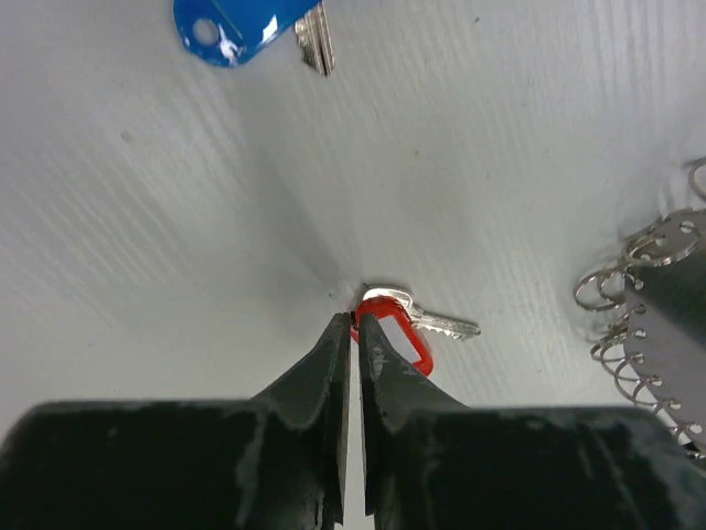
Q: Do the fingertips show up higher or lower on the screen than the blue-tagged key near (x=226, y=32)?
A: lower
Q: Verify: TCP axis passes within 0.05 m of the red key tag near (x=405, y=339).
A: yes
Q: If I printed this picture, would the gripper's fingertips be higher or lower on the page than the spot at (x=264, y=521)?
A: higher
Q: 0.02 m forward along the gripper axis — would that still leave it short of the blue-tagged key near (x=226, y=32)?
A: yes
